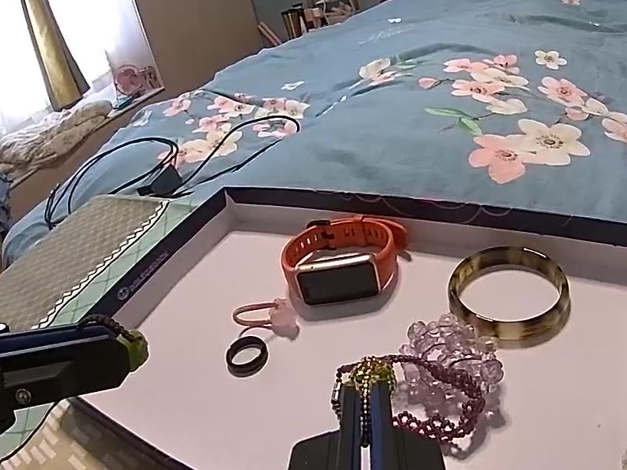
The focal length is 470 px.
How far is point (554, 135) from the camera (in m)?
0.49
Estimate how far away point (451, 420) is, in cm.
18.0
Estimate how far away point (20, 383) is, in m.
0.11
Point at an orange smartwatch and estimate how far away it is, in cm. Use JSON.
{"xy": [321, 281], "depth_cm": 24.3}
